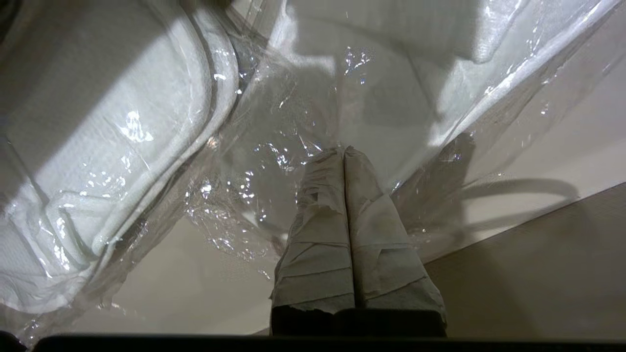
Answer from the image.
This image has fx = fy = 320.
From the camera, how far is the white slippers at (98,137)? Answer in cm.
14.7 cm or so.

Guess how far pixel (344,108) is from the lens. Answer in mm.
I'd say 138 mm.

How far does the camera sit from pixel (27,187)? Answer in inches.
Approximately 6.4 in.

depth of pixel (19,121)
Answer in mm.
145 mm from the camera.

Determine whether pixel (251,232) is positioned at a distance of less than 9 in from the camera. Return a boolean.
true

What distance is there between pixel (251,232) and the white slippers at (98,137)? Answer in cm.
It's about 9.1 cm.

